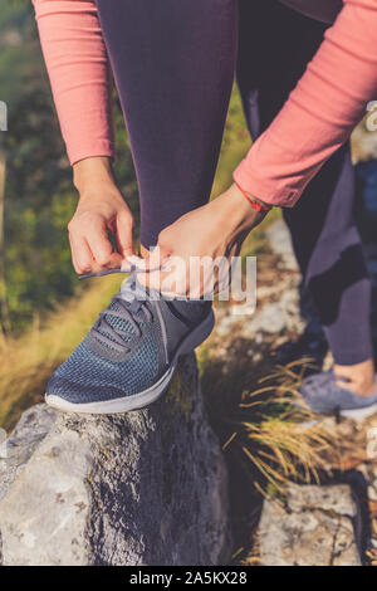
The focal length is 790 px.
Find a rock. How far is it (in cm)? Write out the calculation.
Location: (311, 528)
Edge pixels: (259, 537), (358, 519)
Size in the image = √((358 - 259)² + (537 - 519)²) = 101 px
Physical size ≈ 14.7 cm
Depth = focal length · physical size / size in the image = 790 · 14.7 / 101 = 115.0 cm
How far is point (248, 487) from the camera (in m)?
1.25
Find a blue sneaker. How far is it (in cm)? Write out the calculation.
Location: (130, 352)
Edge pixels: (55, 408), (209, 302)
Size in the image = √((209 - 55)² + (408 - 302)²) = 187 px
Physical size ≈ 22.7 cm
Depth = focal length · physical size / size in the image = 790 · 22.7 / 187 = 95.9 cm
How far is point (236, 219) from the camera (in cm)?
87.6
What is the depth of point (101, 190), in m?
0.97
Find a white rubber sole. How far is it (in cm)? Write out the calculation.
Location: (146, 394)
Edge pixels: (65, 411), (214, 323)
Size in the image = √((214 - 65)² + (411 - 323)²) = 173 px
Physical size ≈ 20.3 cm
Depth = focal length · physical size / size in the image = 790 · 20.3 / 173 = 92.7 cm
